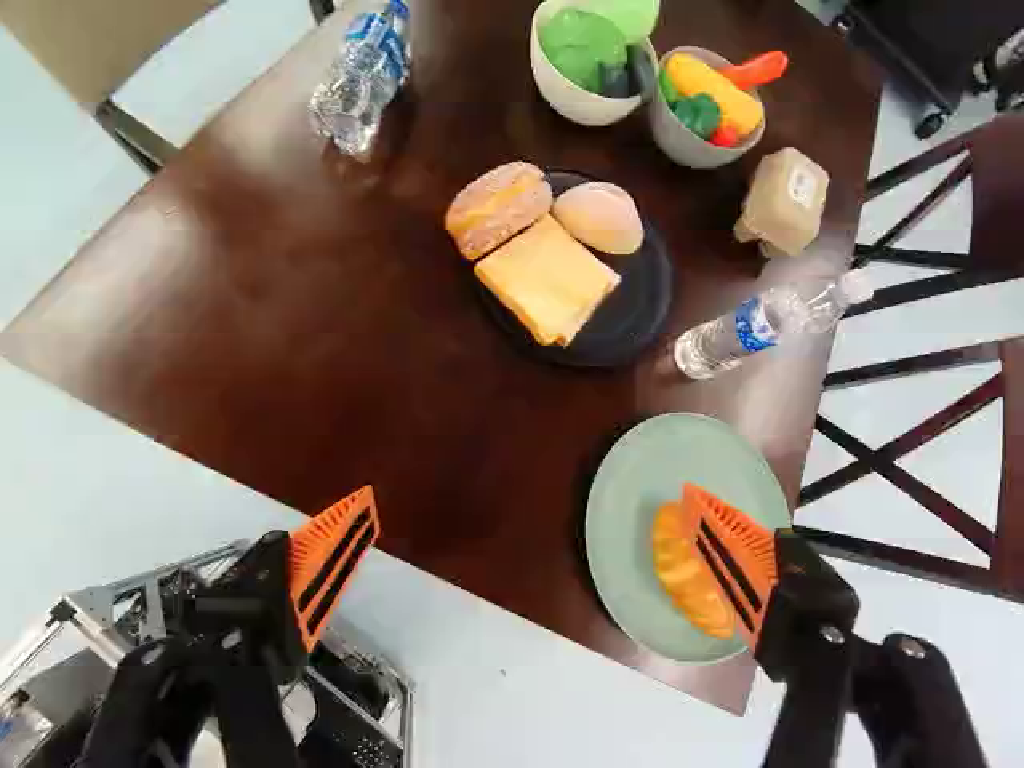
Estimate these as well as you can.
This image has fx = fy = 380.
How much distance lies between the black plate at pixel (640, 312) and the croissant, point to point (metres)? Reply in plain English.
Measured in 3D, the distance from the black plate at pixel (640, 312) to the croissant is 0.289m.
Would the small beige box go between two walls 0.05m apart?
No
Estimate depth: the table. [metres] Reply in plain English.
The image puts the table at a depth of 0.363m.
Could you tell me how far apart the sandwich-like slice and the table really are (metres)? Reply in plain English.
The distance from the sandwich-like slice to the table is 0.256m.
